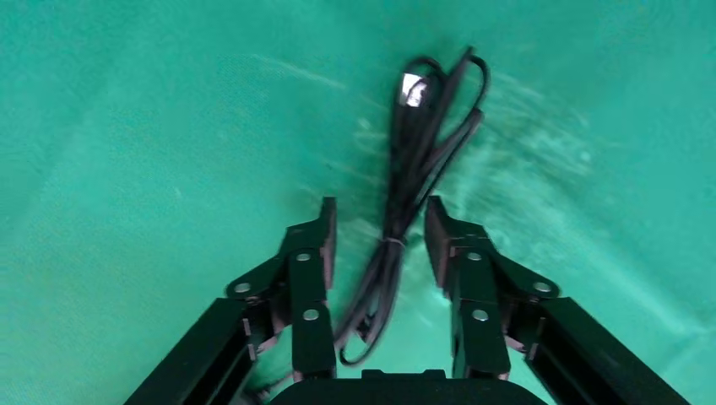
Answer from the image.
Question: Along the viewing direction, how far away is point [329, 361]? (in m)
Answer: 0.080 m

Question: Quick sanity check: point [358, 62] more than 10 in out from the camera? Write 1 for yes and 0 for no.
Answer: 0

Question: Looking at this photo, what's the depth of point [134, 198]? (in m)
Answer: 0.168 m

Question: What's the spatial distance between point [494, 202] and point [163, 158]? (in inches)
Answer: 6.4 in

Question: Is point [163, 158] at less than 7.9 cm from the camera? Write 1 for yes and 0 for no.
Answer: 0

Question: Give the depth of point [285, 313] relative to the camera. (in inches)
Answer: 4.6 in

